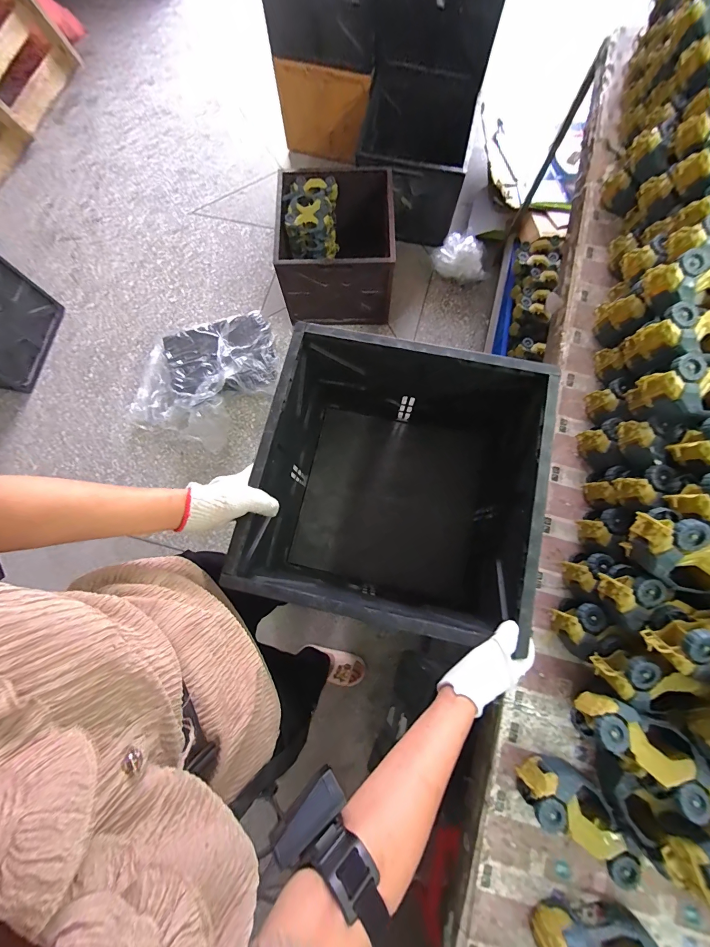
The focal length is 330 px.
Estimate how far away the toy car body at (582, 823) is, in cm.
45.1
